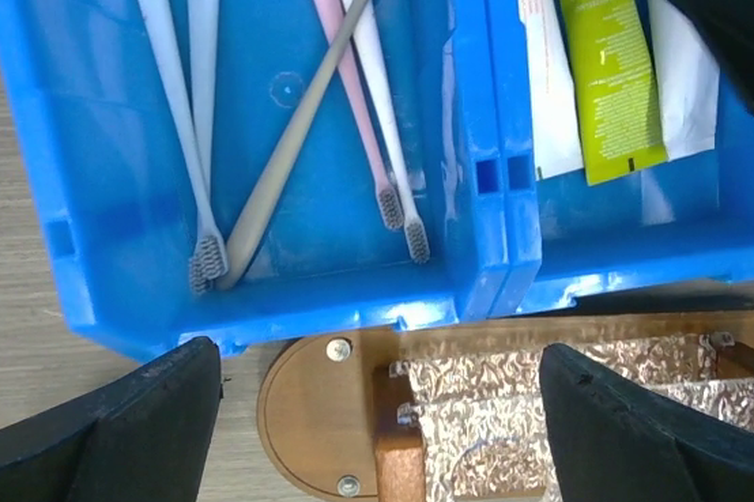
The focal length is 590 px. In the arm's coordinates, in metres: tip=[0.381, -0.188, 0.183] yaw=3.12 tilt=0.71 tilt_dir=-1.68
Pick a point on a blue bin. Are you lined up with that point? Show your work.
Blue bin: at (334, 279)
Where the gripper would land if lowered vertically: (362, 272)
Error right in the image ~ -0.014 m
Error up in the image ~ -0.004 m
Image right, in the arm's axes = (cos(yaw), sin(yaw)) = (cos(3.12), sin(3.12)) = (-1.000, 0.022)
Image up, in the arm's axes = (-sin(yaw), cos(yaw)) = (-0.022, -1.000)
Move = error right * image right + error up * image up = -0.014 * (-1.000, 0.022) + (-0.004) * (-0.022, -1.000) = (0.014, 0.004) m
Goal = tip + move = (0.381, -0.188) + (0.014, 0.004) = (0.395, -0.184) m
Length of the move = sqrt(0.014**2 + 0.004**2) = 0.015 m
Lined up (within 0.02 m)? 0.015 < 0.02, so yes
